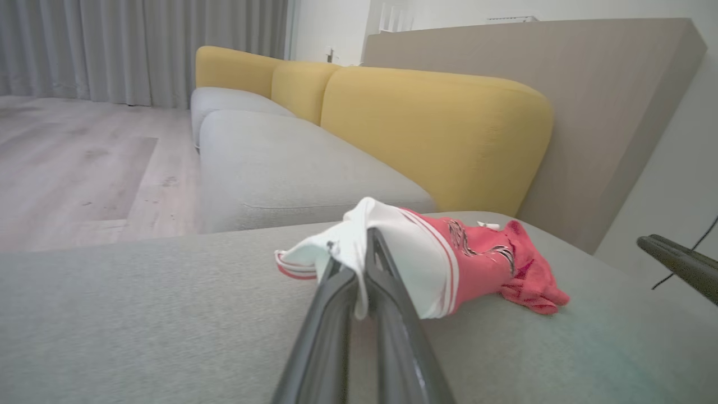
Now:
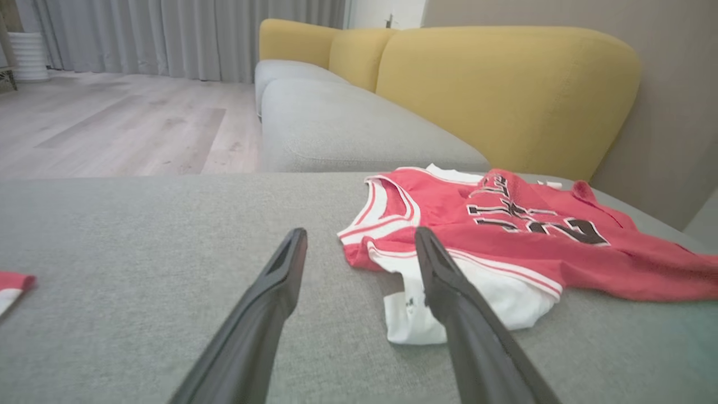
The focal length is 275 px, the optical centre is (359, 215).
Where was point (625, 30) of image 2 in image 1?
[537, 80]
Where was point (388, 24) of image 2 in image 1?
[329, 59]
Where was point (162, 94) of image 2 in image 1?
[81, 121]
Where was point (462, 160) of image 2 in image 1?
[409, 199]
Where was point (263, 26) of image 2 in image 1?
[200, 52]
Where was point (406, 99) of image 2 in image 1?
[351, 133]
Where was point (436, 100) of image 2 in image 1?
[379, 137]
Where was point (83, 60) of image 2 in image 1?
out of view
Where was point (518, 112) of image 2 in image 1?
[454, 153]
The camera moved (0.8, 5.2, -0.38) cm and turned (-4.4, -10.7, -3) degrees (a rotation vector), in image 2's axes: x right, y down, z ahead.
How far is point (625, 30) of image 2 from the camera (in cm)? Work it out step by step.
In image 1: (537, 80)
Lens distortion: too large to triangulate
Estimated depth: about 70.9 cm
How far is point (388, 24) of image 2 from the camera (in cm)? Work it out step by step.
In image 1: (329, 59)
Lens distortion: small
With the camera's turn undone = (329, 59) rotated by (4.4, 10.7, 3) degrees = (390, 30)
Disparity in y = 30 - 24 = 6 px, too small to triangulate
Estimated depth: about 204.7 cm
